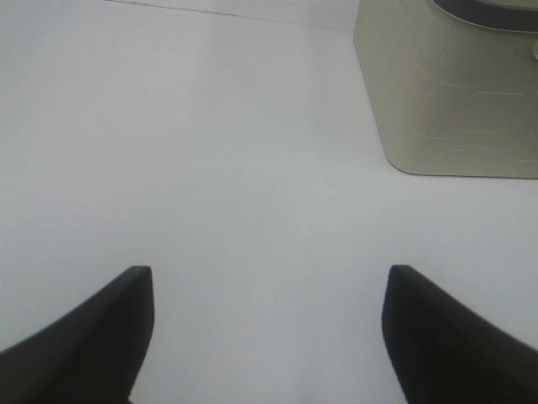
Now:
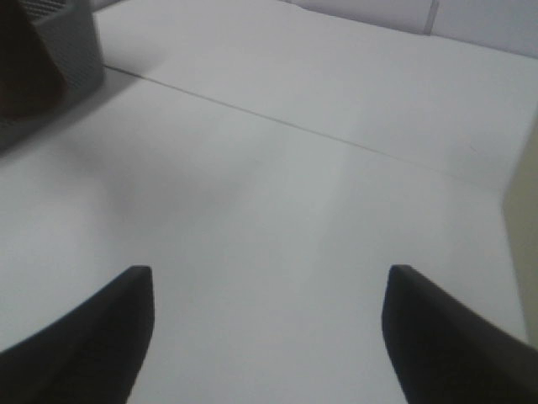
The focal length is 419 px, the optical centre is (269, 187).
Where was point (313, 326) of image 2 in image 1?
[191, 173]
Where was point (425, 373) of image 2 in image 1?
on the gripper
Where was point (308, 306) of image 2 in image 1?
[183, 158]
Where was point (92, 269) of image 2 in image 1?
out of view
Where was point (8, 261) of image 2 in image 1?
out of view
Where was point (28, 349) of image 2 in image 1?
on the gripper
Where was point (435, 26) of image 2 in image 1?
out of view
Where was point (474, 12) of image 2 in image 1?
out of view
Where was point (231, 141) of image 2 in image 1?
[67, 28]
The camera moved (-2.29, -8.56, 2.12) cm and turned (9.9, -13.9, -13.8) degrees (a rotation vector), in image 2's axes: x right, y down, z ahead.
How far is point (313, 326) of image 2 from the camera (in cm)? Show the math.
In image 1: (191, 173)
Lens distortion: small
Corrected for the turn = (191, 173) rotated by (-9.9, 13.9, 13.8) degrees = (289, 239)
Parallax in y = 239 − 326 = -87 px
Pixels from centre = 239 − 187 = 52 px
Depth = (focal length × move down − pixels from centre × move ahead) ÷ parallax = (419 × (-8.56) − 52 × 2.12) ÷ (-87) = (-3586.64 − 110.24) ÷ (-87) = -3696.88 ÷ (-87) = 42.5 cm
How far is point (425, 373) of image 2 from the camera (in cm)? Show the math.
In image 1: it moves with the camera, so can't triangulate
Estimated depth ≈ 9.5 cm
